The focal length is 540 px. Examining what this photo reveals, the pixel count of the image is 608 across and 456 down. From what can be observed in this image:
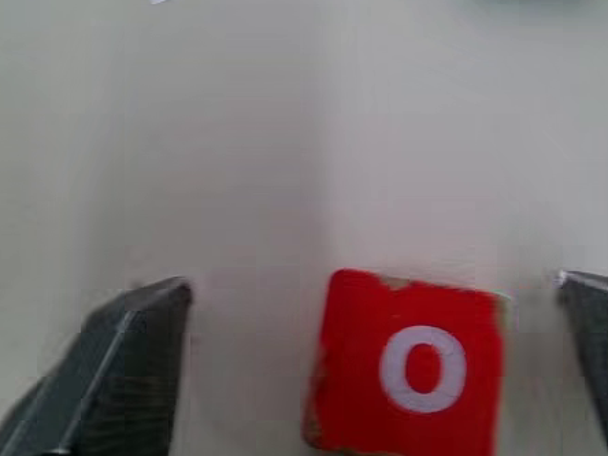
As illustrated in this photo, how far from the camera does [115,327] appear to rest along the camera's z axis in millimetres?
71

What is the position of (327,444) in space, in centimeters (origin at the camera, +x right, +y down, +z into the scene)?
(0.4, 3.5, 8.4)

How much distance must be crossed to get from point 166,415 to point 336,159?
0.207 ft

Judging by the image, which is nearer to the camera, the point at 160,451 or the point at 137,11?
the point at 160,451

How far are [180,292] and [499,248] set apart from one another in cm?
6.3

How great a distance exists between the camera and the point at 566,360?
98mm

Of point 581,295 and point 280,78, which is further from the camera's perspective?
point 280,78

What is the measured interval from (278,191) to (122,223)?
0.110 ft

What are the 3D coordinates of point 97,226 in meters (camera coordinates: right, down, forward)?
(-0.044, 0.000, 0.113)

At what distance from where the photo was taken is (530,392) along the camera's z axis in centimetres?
9.7

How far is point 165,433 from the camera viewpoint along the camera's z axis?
7.9 cm

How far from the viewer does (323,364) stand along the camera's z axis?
88 millimetres

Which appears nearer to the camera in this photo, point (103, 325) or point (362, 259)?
point (103, 325)

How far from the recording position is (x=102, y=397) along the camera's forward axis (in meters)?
0.062

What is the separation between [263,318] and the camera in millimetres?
105

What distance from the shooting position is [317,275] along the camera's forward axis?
108 mm

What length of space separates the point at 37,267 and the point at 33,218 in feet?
0.036

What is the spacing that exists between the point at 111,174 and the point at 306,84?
47 mm

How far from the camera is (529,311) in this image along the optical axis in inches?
4.05

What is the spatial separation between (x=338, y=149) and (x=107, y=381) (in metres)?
0.071

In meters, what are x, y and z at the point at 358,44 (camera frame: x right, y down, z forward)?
(0.012, -0.042, 0.126)
